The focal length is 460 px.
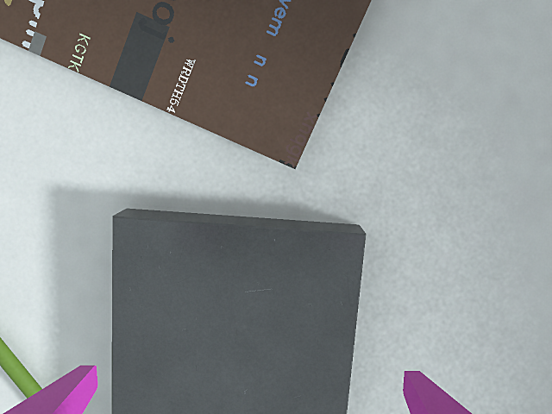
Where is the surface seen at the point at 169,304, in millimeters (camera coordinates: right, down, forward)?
(-52, 47, 222)

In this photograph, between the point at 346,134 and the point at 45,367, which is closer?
the point at 346,134

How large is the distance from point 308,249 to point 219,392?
0.283 feet

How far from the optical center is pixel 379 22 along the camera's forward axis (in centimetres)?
21.7

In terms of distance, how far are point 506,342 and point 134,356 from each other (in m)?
0.20

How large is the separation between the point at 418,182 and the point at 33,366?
0.755 feet

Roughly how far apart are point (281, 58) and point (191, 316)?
5.12 inches

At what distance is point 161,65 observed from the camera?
0.21 m

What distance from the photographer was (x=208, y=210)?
235 mm

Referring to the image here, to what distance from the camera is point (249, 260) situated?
0.22m

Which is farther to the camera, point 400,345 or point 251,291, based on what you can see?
point 400,345

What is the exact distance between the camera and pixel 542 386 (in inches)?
9.82

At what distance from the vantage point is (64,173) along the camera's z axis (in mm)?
233

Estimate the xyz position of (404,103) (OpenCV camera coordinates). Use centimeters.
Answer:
(6.3, -5.1, 22.4)

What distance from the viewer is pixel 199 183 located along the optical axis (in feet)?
0.76

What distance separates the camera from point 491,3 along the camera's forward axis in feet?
0.71
